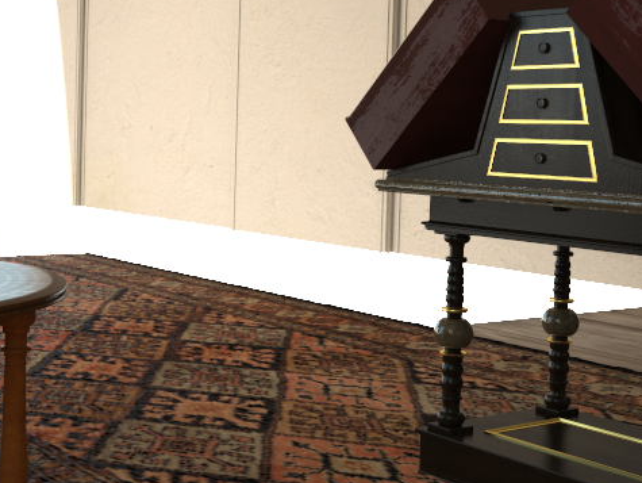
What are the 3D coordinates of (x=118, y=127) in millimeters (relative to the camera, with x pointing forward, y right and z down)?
(19029, -3254, -1822)

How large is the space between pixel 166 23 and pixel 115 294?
9.00 m

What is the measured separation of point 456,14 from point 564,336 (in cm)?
157

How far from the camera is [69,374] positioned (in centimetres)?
646

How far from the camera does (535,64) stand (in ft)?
13.7

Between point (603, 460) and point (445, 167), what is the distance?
3.99 feet

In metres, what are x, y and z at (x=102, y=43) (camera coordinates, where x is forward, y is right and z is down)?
(19.37, -3.59, -3.24)

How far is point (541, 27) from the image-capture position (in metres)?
4.14

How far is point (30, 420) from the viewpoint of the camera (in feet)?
17.8

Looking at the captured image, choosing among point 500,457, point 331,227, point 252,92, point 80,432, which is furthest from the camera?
point 252,92

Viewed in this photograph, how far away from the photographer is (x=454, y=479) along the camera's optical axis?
4.71m

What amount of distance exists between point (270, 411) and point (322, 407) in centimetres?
29

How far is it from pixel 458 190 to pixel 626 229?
2.14 feet

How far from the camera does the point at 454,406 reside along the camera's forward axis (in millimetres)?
4803

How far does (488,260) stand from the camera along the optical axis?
12799 millimetres

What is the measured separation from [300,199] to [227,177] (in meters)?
1.82

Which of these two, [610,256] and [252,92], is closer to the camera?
[610,256]

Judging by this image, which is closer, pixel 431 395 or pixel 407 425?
pixel 407 425

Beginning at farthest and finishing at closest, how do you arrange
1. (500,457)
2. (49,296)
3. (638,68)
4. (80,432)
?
1. (80,432)
2. (500,457)
3. (638,68)
4. (49,296)

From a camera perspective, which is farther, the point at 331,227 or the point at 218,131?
the point at 218,131

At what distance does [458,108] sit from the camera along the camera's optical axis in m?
4.60

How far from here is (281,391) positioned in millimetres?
6246

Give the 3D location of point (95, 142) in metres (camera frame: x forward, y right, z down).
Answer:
(19.64, -3.74, -1.63)
